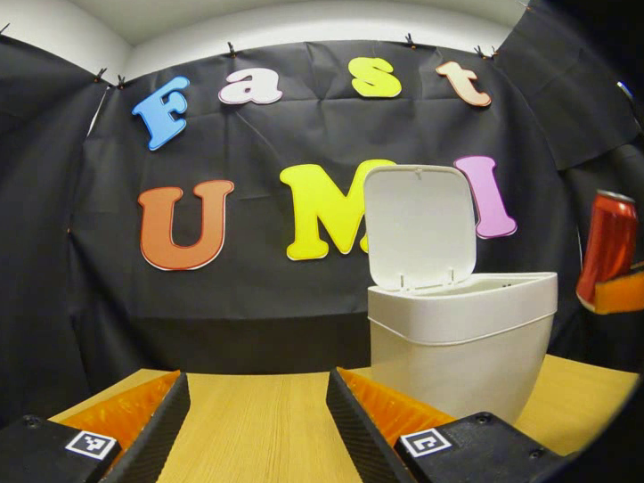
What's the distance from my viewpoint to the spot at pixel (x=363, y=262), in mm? 816 millimetres
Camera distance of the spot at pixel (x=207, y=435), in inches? 13.5 inches
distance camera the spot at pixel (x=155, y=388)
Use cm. 10.3 centimetres
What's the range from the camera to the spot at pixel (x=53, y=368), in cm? 45.5 centimetres
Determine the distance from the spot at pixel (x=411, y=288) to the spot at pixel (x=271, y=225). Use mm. 498 millimetres
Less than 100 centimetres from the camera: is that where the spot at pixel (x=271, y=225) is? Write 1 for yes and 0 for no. 1
